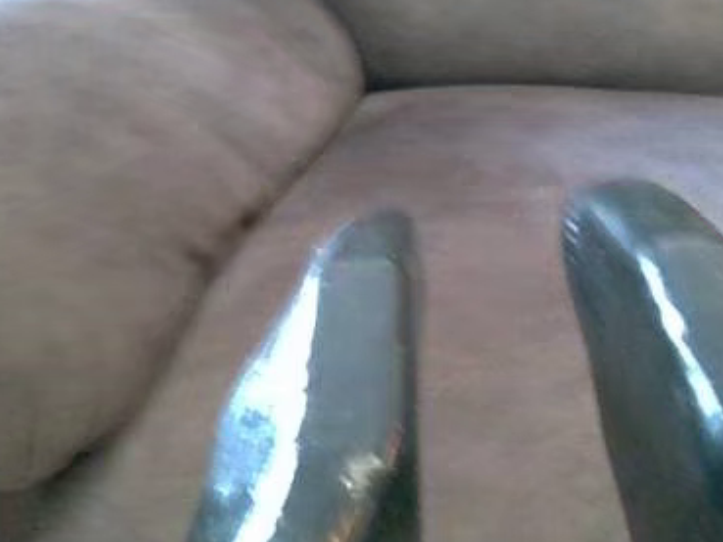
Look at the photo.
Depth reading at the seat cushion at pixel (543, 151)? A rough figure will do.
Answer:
Around 20 inches.
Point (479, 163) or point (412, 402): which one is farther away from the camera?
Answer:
Point (479, 163).
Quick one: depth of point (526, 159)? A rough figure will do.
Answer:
Around 19 inches.
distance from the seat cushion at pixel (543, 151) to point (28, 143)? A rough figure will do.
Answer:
Around 12 inches.
